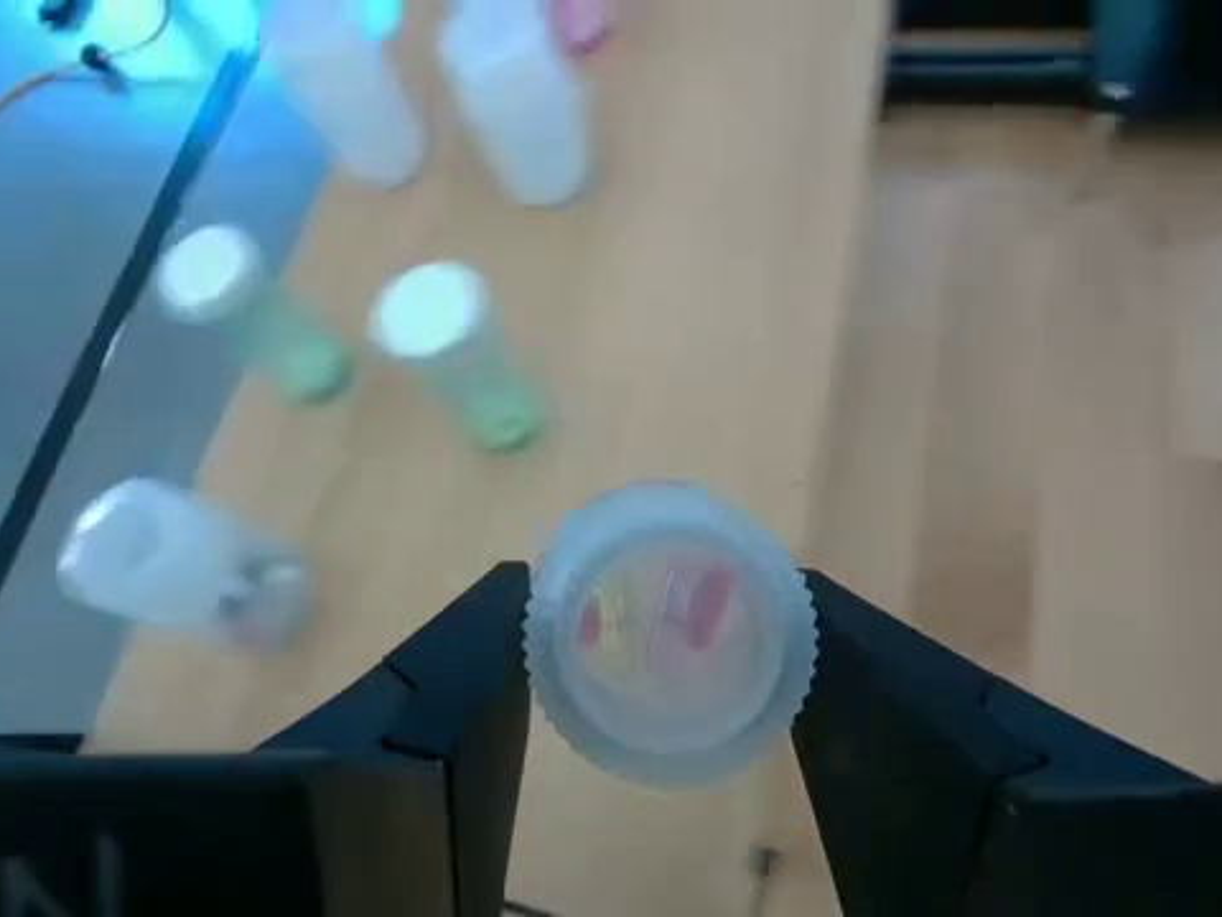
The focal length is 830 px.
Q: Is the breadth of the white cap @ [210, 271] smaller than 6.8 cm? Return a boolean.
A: True
